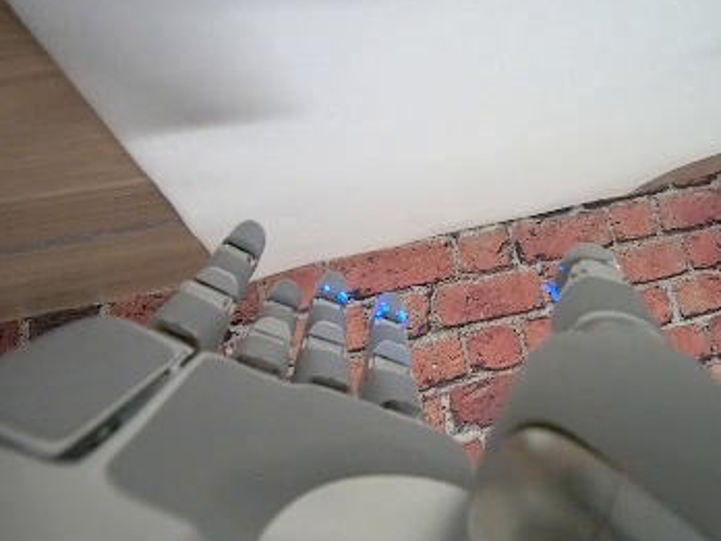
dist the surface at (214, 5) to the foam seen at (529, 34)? 0.161 m.
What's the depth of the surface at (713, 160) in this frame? 0.702 m.
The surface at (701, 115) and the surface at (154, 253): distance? 0.549 m.
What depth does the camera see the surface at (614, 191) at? 0.718 m.
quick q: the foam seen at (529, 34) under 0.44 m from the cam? Yep.
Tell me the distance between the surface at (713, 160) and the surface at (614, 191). 0.153 m.
